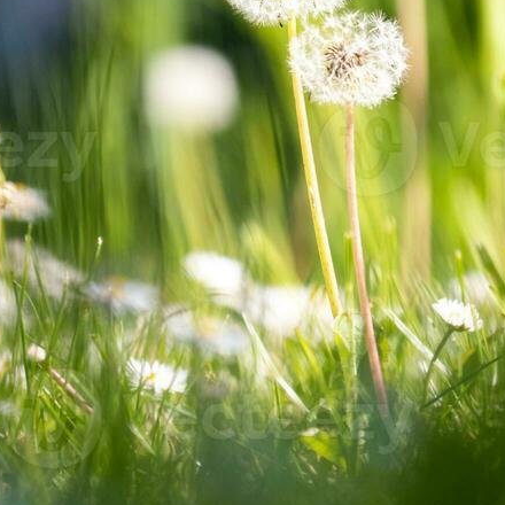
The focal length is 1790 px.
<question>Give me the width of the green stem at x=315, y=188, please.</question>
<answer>My estimate is 0.3 cm.</answer>
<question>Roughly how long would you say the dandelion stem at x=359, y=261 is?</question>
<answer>That's around 9.0 cm.</answer>
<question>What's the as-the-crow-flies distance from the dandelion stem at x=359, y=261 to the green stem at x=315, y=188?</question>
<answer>approx 2.5 cm</answer>
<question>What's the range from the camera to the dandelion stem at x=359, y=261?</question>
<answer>I'd say 52.5 cm.</answer>
